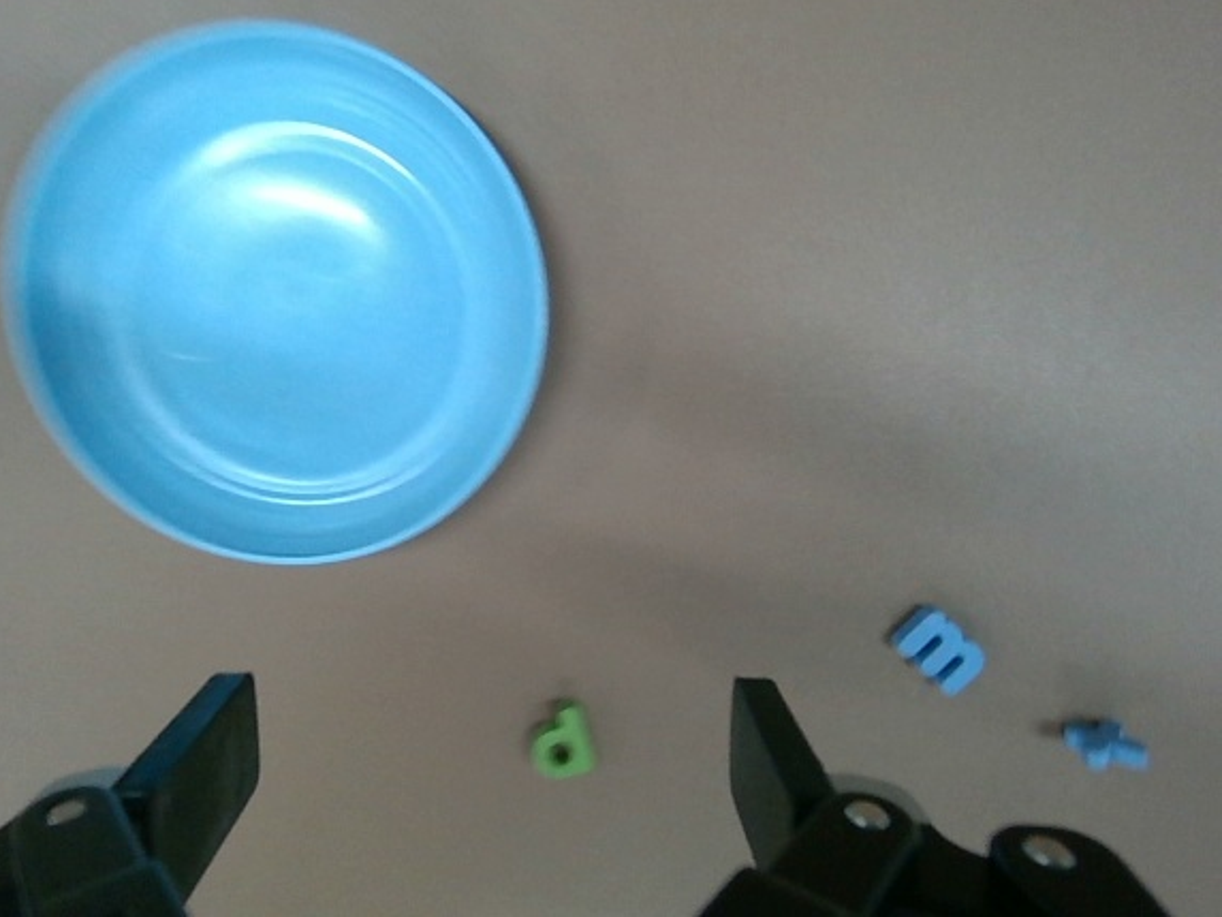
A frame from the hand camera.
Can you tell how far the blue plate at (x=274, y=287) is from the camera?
roughly 32.3 cm
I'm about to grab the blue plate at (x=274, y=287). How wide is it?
roughly 19.9 cm
